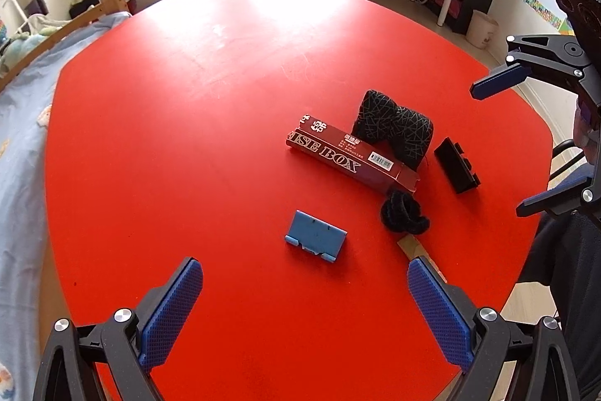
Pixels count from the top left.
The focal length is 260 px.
To move the white bin near (482, 28) to the centre of the picture, should it be slid right or left?
Left
Ignoring the half of the frame that the white bin near (482, 28) is missing from, which half remains to look at, left or right?
Right
Is the horizontal gap from the black folded stand near (456, 165) to the right edge bigger than half the image width?
No
